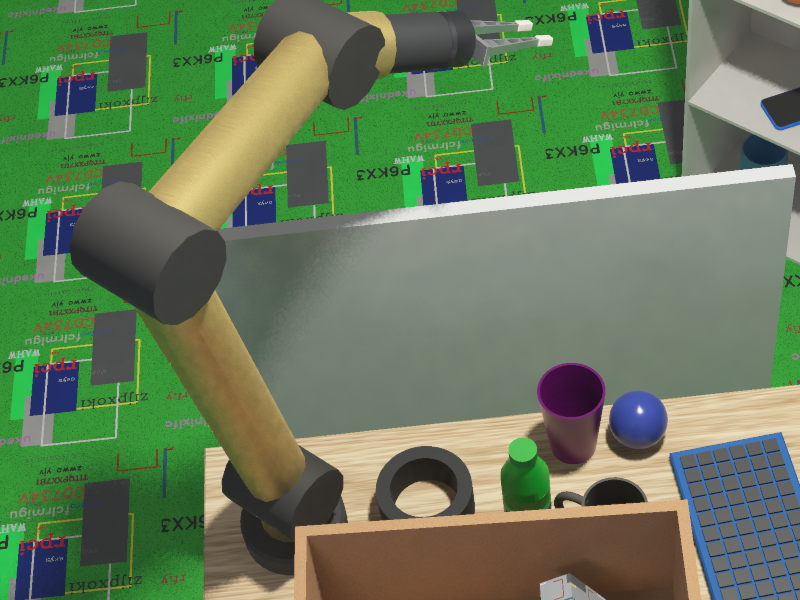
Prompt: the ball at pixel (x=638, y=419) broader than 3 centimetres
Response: Yes

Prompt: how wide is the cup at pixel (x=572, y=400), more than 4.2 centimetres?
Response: Yes

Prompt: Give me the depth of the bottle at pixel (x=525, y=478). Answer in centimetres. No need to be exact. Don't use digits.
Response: One hundred eighty-three centimetres

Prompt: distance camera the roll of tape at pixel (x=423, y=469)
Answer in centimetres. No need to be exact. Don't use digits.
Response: One hundred ninety-eight centimetres

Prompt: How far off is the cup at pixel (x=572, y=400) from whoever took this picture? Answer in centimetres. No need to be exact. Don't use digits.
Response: One hundred ninety-eight centimetres

